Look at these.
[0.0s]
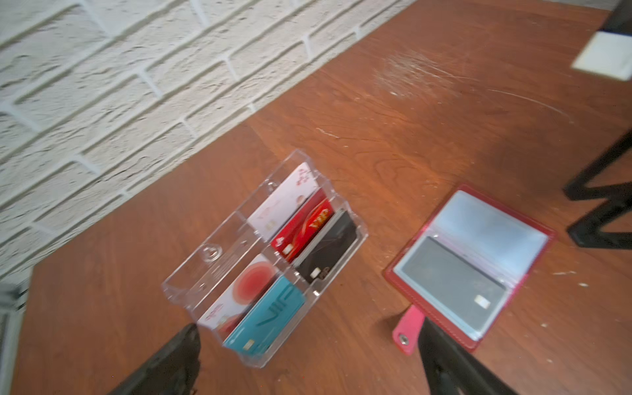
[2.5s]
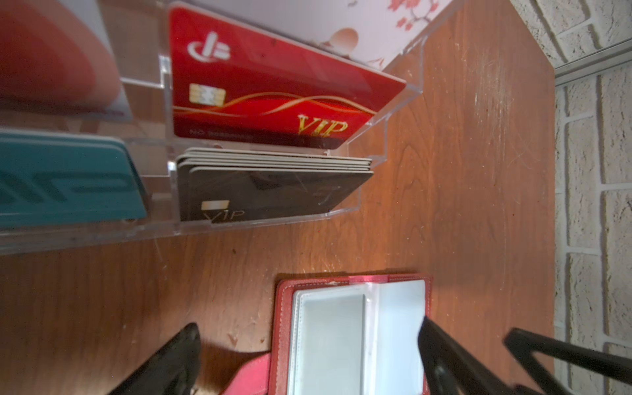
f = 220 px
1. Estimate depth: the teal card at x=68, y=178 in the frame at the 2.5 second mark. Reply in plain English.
That's 2.6 inches.
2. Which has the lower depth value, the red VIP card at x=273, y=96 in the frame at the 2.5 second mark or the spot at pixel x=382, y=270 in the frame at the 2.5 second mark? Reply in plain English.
That's the red VIP card at x=273, y=96 in the frame at the 2.5 second mark.
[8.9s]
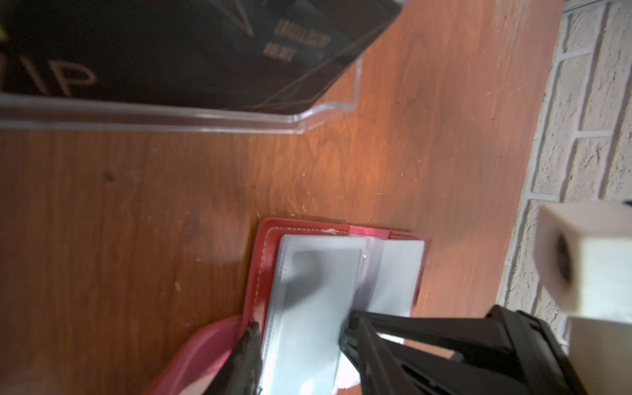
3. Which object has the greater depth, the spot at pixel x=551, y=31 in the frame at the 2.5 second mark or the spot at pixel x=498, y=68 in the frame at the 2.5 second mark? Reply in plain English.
I think the spot at pixel x=551, y=31 in the frame at the 2.5 second mark.
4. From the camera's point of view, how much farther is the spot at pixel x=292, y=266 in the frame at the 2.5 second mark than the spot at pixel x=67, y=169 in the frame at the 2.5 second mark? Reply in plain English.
Roughly 3.3 inches.
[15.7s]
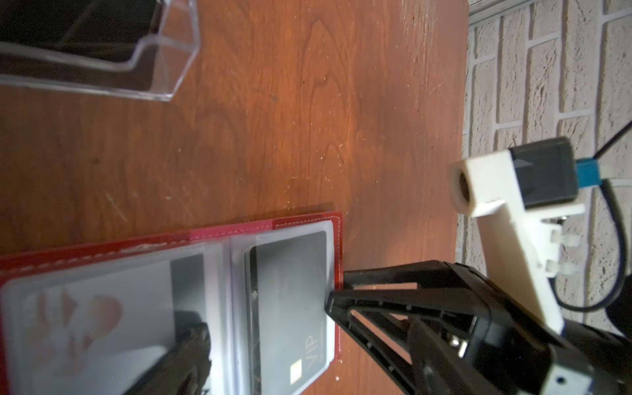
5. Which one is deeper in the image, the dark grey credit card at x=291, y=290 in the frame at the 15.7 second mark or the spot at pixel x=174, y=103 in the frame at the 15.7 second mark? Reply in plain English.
It's the dark grey credit card at x=291, y=290 in the frame at the 15.7 second mark.
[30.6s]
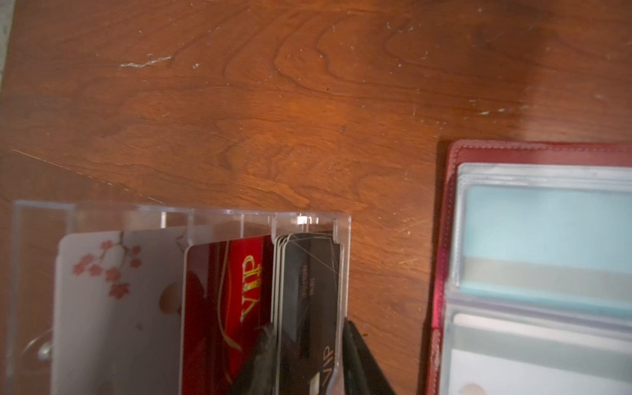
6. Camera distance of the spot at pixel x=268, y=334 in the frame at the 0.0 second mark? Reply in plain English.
9.9 inches from the camera.
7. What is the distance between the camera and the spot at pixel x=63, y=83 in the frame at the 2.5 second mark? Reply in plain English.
Approximately 2.4 inches.
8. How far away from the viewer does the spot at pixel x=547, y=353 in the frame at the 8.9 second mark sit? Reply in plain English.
About 4.3 inches from the camera.
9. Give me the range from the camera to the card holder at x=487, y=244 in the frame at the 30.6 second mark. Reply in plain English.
About 4.6 inches from the camera.
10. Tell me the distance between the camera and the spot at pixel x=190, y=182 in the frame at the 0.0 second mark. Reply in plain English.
Close to 17.4 inches.
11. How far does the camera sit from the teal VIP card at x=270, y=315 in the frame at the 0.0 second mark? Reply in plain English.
Depth: 9.7 inches.
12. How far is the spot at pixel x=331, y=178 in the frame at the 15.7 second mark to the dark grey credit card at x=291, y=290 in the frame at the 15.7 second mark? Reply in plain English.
Roughly 3.1 inches in a straight line.
